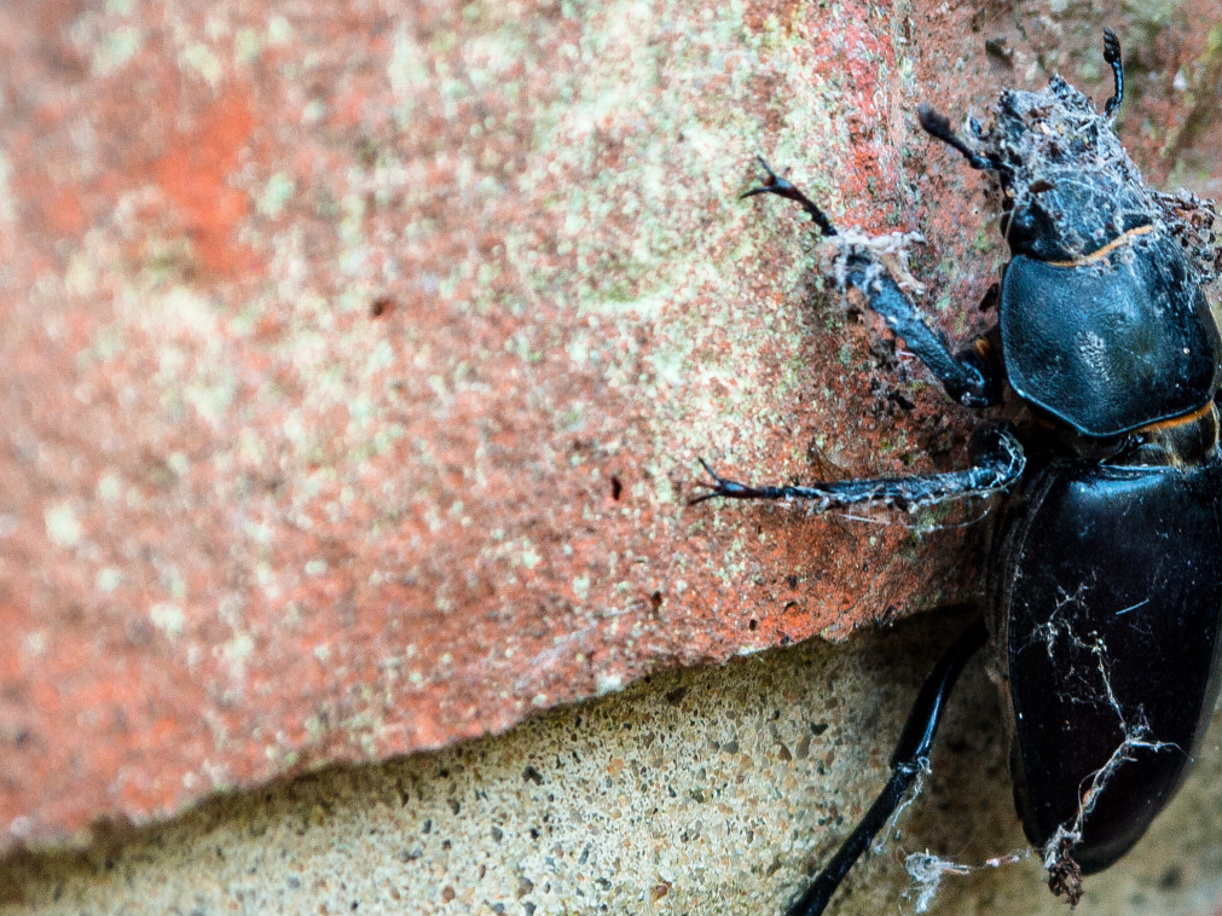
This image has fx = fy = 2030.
(1) What is the distance between the camera and the stag beetle near <1069, 486>?
Solution: 92 millimetres
